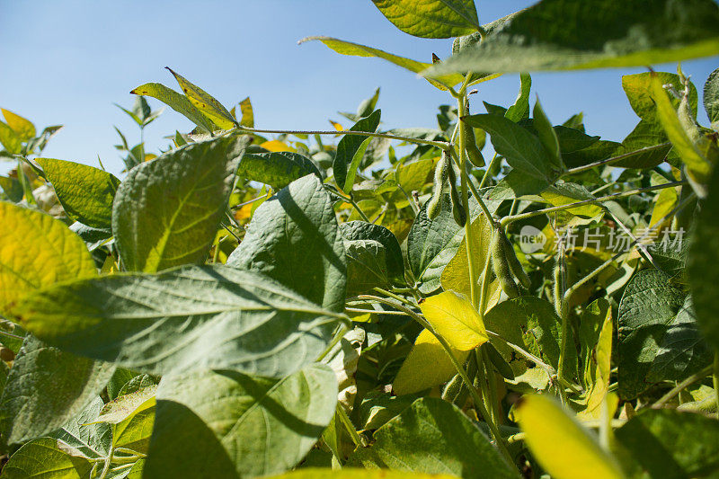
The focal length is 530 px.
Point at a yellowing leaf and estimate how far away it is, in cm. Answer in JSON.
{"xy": [425, 366], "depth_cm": 31.6}
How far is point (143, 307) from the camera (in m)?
0.20
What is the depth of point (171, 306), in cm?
20.6
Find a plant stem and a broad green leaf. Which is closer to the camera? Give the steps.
Plant stem: at (347, 132), depth ≈ 27.9 cm
Broad green leaf: at (182, 320), depth ≈ 20.5 cm
Compare the depths: 20.5 < 27.9
Closer to the camera: broad green leaf
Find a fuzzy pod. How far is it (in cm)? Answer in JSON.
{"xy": [502, 266], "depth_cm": 31.0}
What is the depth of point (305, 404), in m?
0.22
